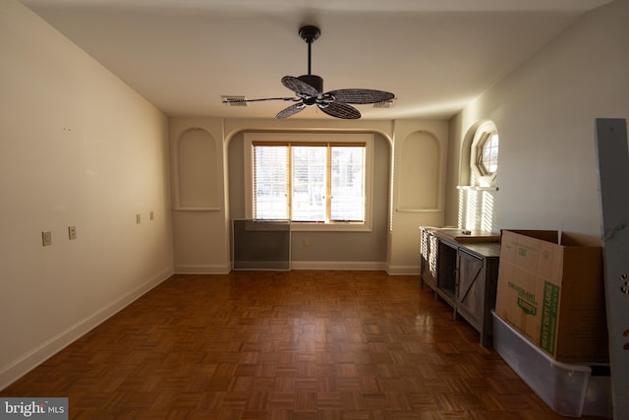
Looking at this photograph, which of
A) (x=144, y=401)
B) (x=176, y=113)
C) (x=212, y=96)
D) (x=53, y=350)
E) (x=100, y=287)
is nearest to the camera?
(x=144, y=401)

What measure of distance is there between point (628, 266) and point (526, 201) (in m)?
1.07

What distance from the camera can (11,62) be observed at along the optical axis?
1.84m

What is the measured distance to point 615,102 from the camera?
168 centimetres

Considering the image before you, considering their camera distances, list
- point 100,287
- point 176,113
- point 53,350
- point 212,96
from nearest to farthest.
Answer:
point 53,350, point 100,287, point 212,96, point 176,113

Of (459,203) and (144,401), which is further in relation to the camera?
(459,203)

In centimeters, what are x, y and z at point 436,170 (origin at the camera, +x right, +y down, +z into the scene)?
(202, -65, 434)

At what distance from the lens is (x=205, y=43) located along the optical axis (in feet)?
7.18

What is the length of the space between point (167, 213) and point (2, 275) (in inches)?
96.4

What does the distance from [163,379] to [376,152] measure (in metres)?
4.04

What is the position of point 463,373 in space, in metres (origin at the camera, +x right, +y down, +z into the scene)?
(1.14, 1.25, 2.02)

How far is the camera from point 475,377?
1979mm

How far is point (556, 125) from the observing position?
212 cm

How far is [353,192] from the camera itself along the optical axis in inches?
179

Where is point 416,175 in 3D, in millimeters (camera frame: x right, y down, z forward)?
(1684, -569, 4352)

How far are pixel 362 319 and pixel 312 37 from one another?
106 inches

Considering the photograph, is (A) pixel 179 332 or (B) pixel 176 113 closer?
(A) pixel 179 332

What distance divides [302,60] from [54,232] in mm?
2588

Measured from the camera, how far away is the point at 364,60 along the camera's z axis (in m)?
2.42

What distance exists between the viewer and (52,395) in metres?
1.76

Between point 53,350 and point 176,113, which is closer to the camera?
point 53,350

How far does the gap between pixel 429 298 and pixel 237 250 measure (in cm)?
310

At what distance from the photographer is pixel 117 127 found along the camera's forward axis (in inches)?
117
